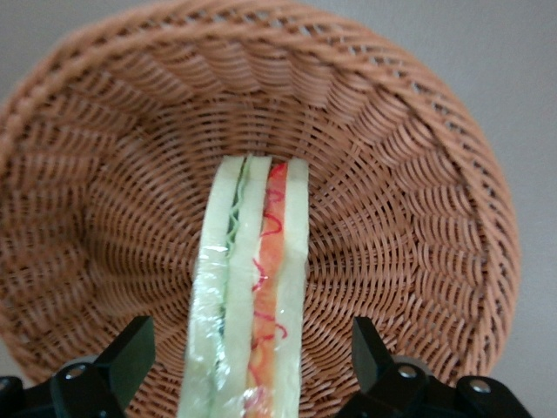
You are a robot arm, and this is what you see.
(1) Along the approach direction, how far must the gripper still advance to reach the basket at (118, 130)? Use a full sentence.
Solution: Only counting the approach direction, the basket at (118, 130) is forward of the fingertip plane by 0.049 m.
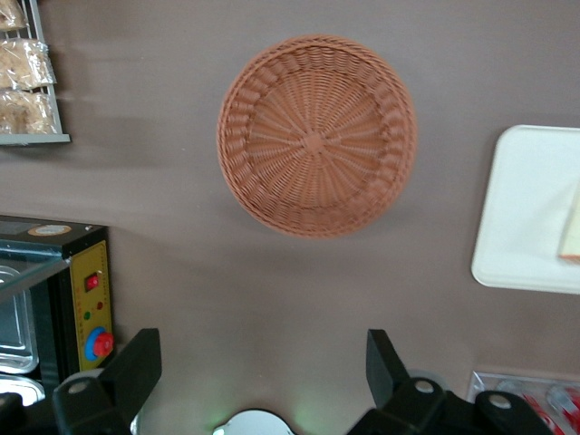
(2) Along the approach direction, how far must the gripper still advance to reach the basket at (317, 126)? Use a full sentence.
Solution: Only counting the approach direction, the basket at (317, 126) is forward of the fingertip plane by 0.423 m.
